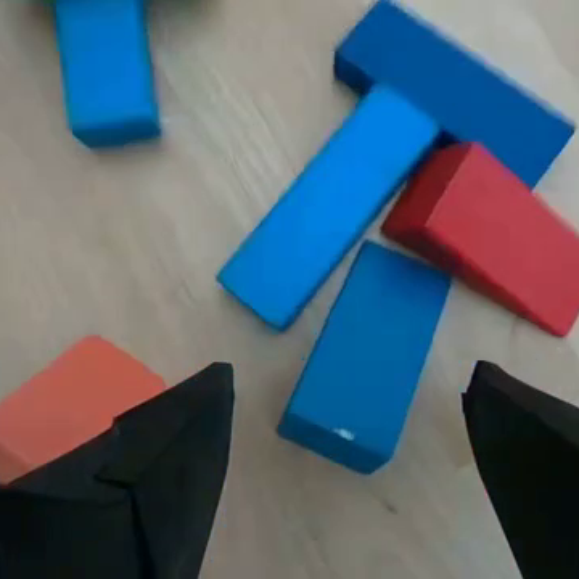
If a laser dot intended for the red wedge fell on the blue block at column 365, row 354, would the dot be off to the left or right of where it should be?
left
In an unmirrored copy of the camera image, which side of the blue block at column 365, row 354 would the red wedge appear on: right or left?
right
